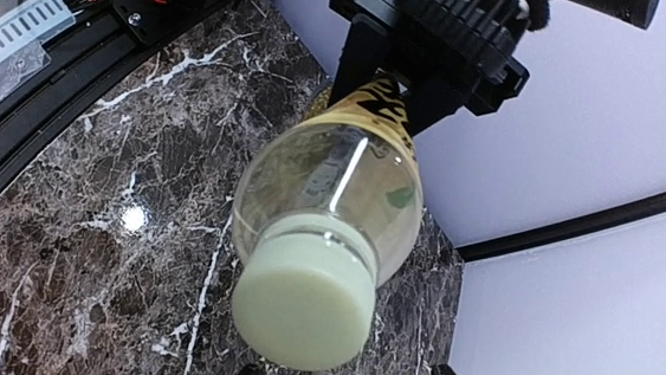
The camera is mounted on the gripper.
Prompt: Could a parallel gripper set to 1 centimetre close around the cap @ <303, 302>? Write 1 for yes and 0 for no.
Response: 0

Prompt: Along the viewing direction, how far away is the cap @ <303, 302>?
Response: 7.3 centimetres

